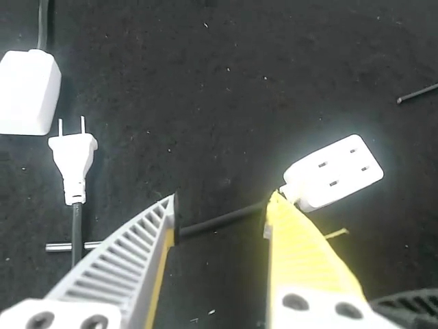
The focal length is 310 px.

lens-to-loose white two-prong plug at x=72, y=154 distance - 17.6cm
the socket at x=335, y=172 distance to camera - 17.7cm
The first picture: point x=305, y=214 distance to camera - 18.6cm
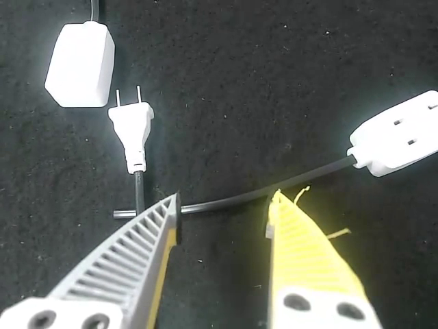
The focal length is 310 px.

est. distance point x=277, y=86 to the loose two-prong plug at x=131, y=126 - 9.6cm
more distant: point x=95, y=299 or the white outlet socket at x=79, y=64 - the white outlet socket at x=79, y=64
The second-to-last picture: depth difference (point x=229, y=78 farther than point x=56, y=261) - 6.4cm
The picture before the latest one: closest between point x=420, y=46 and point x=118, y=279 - point x=118, y=279
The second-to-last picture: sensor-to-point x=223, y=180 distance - 19.2cm
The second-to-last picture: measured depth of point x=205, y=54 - 23.7cm
